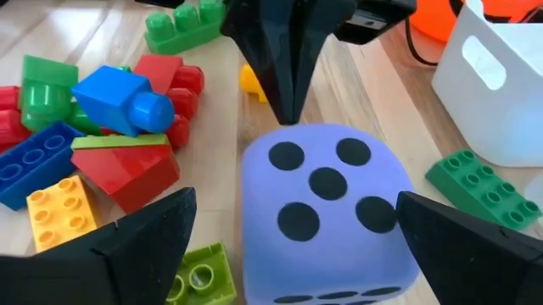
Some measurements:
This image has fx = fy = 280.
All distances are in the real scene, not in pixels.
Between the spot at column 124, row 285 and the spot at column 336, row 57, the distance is 314 millimeters.
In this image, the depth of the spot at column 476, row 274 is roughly 71 millimeters.
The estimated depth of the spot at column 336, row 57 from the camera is 321 millimeters.
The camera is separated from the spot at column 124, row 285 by 64 millimeters.
